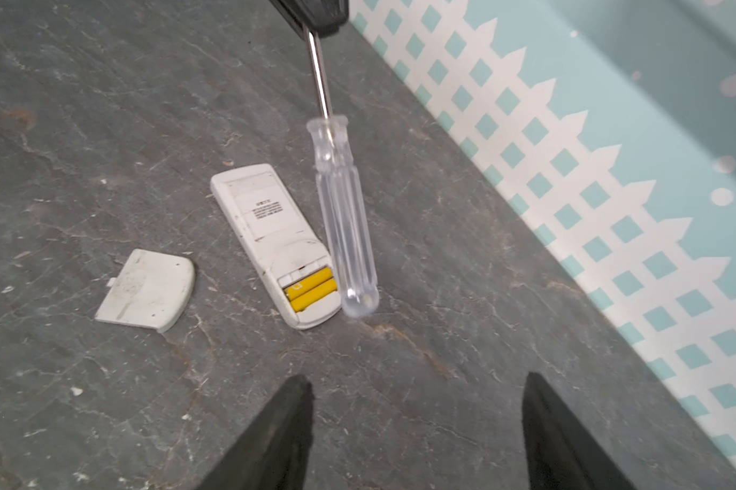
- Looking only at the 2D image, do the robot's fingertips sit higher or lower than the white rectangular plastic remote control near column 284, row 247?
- lower
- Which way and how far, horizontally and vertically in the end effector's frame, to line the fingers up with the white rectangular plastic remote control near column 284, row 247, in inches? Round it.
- 4 in to the left, then 3 in down
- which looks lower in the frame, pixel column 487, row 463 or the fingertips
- pixel column 487, row 463
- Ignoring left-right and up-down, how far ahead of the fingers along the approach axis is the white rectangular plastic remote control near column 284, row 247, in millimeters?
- 186 mm
